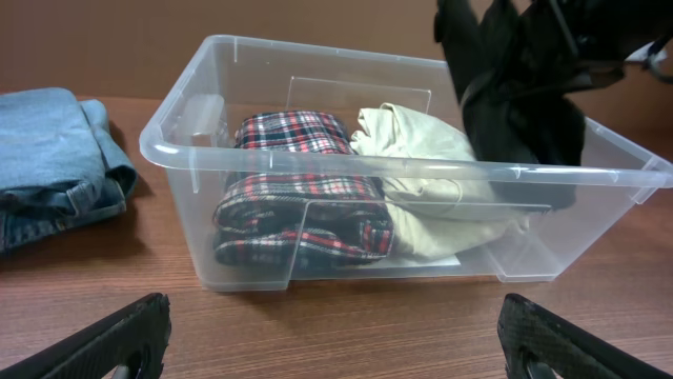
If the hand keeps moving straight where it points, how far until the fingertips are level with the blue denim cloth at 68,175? About 16.0 centimeters.
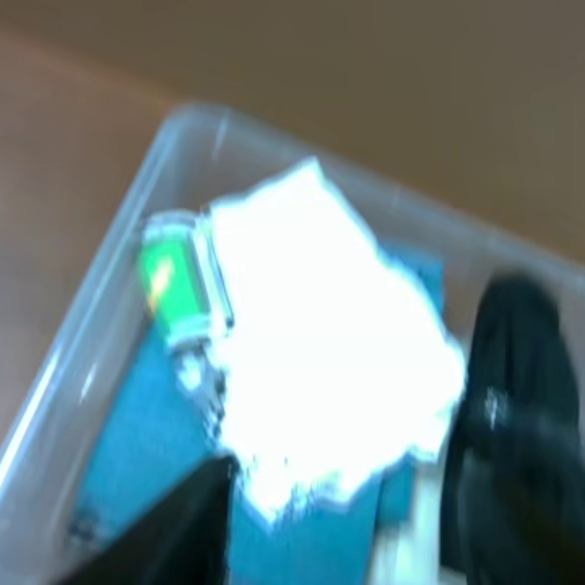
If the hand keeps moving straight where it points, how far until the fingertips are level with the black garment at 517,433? About 19.0 centimeters.
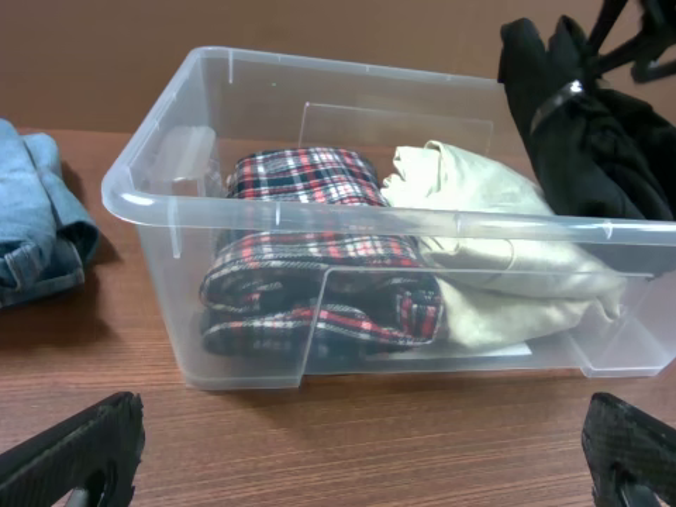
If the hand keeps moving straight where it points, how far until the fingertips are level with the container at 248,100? About 36.4 centimeters.
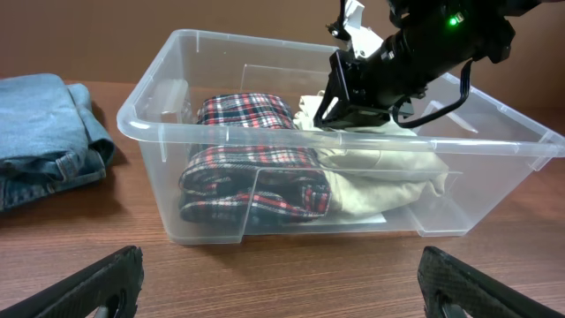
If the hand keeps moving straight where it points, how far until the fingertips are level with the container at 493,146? About 14.4 centimeters.
